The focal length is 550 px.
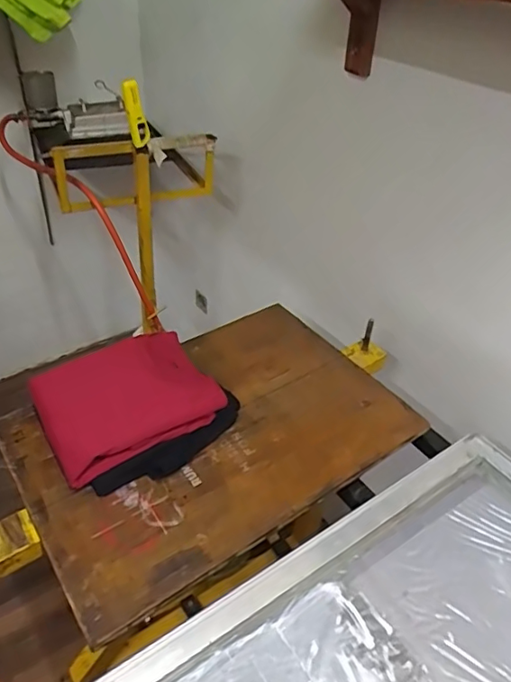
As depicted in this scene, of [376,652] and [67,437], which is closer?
[376,652]

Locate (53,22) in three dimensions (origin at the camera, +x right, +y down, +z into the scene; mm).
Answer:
(-541, -852, 1392)

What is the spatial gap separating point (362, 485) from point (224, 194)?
1065 millimetres

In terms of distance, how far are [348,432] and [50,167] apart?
0.999 m

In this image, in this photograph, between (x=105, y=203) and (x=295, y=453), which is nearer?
(x=295, y=453)

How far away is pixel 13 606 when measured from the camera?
4.948 ft

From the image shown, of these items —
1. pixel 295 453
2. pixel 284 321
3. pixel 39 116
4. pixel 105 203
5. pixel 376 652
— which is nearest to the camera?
pixel 376 652

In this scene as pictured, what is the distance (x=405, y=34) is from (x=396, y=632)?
3.350 ft

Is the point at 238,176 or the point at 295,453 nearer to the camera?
the point at 295,453

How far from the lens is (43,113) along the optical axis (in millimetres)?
1539

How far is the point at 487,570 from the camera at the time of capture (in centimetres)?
74.9

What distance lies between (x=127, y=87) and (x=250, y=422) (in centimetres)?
80.5

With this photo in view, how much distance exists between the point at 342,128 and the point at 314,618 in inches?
45.02

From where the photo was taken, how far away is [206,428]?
0.871m

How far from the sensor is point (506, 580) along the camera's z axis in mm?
740

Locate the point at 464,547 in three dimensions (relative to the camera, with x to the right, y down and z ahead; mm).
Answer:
(280, 277, 770)

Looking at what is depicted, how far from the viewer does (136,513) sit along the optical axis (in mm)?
770

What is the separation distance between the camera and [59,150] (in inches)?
45.03

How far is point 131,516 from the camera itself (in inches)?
30.11

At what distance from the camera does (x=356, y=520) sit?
30.05 inches

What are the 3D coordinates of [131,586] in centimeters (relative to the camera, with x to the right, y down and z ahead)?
(-15.6, 30.4, 69.4)

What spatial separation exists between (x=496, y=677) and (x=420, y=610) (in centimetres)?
9.7

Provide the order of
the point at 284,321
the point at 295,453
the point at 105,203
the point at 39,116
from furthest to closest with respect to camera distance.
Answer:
the point at 39,116, the point at 105,203, the point at 284,321, the point at 295,453
